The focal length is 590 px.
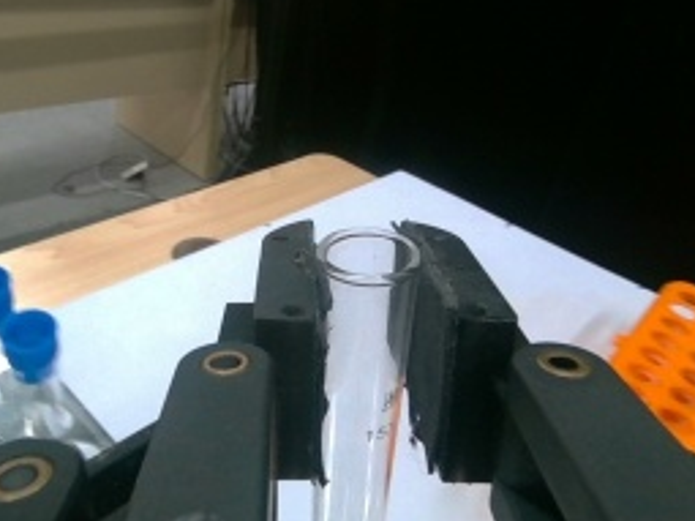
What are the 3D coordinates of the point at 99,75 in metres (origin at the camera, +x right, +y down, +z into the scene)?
(-0.673, -0.504, 1.553)

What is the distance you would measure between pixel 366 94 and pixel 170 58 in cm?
64.2

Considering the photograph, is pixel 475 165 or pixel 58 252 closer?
pixel 58 252

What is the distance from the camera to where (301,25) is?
1.372m

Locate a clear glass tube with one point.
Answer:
[361,388]

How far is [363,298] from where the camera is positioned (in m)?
0.091

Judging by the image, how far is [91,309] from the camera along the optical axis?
14.03 inches

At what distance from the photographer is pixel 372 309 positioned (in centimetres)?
9.1

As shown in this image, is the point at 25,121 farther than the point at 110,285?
Yes

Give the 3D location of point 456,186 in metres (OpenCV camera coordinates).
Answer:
(0.236, -0.161, 1.324)

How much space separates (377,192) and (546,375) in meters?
0.502

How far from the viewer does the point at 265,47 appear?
4.623ft

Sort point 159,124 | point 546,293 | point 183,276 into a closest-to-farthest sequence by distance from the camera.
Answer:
point 183,276 → point 546,293 → point 159,124

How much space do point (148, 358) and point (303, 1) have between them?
1.202 metres

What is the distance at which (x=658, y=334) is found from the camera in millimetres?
372

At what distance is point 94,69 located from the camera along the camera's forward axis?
1.531 metres

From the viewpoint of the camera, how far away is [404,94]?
1358 millimetres

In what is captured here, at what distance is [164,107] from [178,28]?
385 millimetres
